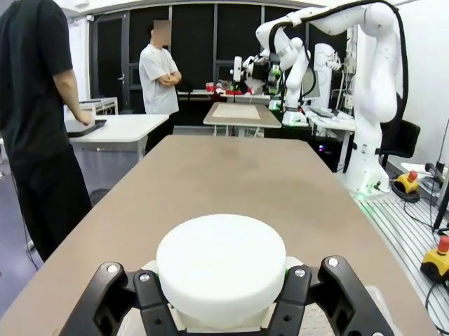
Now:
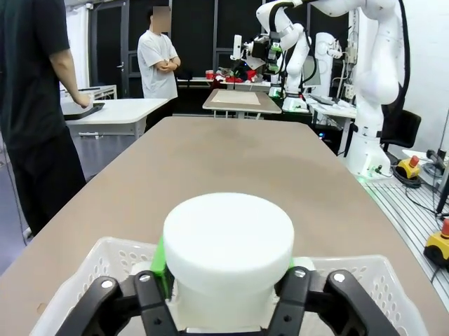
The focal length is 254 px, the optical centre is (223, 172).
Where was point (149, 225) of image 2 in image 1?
[154, 251]
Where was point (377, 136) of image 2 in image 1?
[376, 153]
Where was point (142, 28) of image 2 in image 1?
[142, 39]
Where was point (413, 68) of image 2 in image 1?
[412, 77]
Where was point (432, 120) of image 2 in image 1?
[431, 130]
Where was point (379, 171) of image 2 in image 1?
[377, 187]
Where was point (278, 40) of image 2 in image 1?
[278, 63]
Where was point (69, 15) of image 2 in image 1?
[70, 27]
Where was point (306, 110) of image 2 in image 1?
[306, 123]
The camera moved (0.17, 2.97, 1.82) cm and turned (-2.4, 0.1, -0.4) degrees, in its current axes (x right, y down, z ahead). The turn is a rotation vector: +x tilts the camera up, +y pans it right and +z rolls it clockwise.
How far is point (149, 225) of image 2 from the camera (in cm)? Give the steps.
Match in image 1: (154, 251)
Lens distortion: too large to triangulate
Estimated depth ≈ 36.7 cm
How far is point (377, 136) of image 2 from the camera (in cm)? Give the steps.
Match in image 1: (376, 153)
Lens distortion: too large to triangulate
Estimated depth ≈ 80.6 cm
